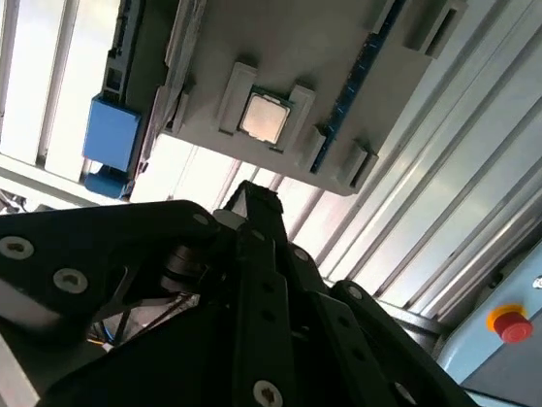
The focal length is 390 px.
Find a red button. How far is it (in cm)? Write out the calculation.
Location: (513, 325)
Opposite edges: (506, 312), (520, 341)
Apparent size = √((520 − 506)² + (341 − 312)²) = 32 px
True size ≈ 2.9 cm
Distance = focal length × true size ÷ apparent size = 390 × 2.9 ÷ 32 = 35.3 cm
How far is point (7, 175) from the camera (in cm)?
35.1
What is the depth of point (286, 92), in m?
0.295
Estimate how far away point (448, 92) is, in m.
0.301
